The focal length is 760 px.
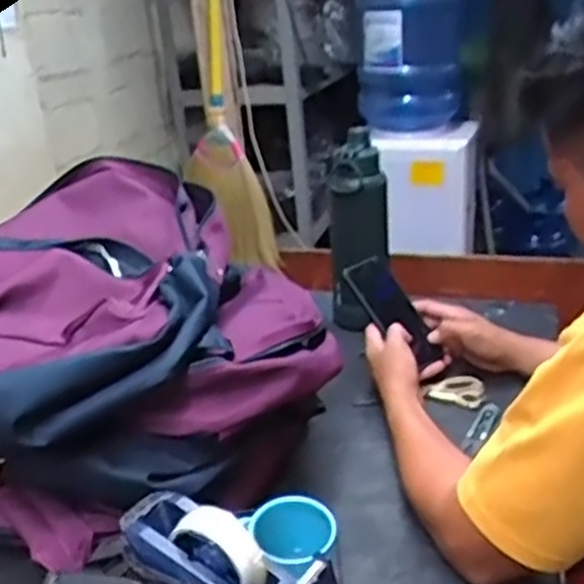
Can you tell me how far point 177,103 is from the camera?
2.32m

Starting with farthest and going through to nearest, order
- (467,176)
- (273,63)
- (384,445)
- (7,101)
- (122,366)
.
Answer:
(273,63), (467,176), (7,101), (384,445), (122,366)

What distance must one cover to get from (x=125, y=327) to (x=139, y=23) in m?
1.84

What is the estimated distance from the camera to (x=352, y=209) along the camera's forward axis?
110.3cm

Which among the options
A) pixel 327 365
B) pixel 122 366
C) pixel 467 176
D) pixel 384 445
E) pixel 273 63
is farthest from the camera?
pixel 273 63

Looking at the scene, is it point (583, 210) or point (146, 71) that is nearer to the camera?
point (583, 210)

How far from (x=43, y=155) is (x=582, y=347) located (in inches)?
57.22

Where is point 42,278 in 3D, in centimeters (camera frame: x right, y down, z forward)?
(-25.7, -1.4, 78.4)

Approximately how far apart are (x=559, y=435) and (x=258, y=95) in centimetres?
196.7

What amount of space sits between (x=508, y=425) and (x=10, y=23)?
140.2 cm

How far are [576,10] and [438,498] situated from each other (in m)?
0.44

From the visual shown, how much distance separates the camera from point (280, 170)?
2416mm

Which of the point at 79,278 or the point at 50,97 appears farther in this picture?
the point at 50,97

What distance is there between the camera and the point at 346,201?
3.607 ft

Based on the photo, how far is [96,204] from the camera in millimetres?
945

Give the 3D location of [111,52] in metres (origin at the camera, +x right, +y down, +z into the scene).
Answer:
(-0.542, -0.718, 2.291)

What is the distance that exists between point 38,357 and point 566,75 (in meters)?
0.53

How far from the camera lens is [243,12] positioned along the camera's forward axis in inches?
90.19

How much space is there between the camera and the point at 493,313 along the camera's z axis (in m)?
1.19

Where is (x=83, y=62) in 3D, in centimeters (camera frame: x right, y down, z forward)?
(-52.7, -58.1, 192.9)

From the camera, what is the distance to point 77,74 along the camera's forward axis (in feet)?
6.25

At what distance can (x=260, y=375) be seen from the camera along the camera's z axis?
0.72 meters

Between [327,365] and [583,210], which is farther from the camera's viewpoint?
[327,365]
